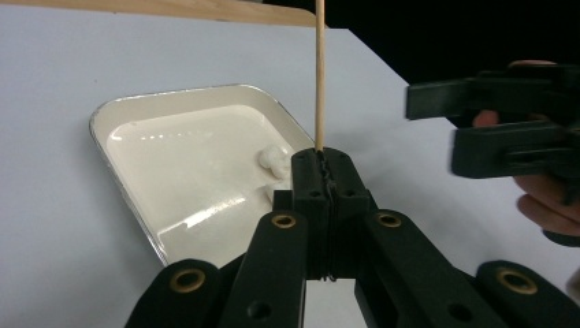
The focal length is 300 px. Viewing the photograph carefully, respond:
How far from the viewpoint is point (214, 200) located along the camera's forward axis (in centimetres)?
19.7

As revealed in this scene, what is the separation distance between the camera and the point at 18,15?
0.751 feet

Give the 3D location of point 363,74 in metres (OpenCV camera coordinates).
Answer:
(0.110, -0.135, 0.446)

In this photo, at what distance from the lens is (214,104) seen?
0.250 m

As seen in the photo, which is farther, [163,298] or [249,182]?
[249,182]

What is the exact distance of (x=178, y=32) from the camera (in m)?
0.308

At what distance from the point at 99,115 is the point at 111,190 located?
0.048m

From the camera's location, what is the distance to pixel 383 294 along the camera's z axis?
65mm

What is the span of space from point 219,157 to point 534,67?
220 mm

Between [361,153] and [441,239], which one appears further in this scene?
[361,153]

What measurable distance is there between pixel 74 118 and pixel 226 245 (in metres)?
0.130

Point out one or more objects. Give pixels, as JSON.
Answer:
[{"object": "upright skewer", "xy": [318, 75]}]

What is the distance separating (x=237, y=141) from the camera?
0.793 ft

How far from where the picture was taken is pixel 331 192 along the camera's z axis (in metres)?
0.085

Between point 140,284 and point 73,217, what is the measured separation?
5.1cm

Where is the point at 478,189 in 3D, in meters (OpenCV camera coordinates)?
(0.236, 0.031, 0.370)

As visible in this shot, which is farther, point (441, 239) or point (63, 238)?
point (441, 239)

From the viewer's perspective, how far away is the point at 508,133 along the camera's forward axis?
128 mm
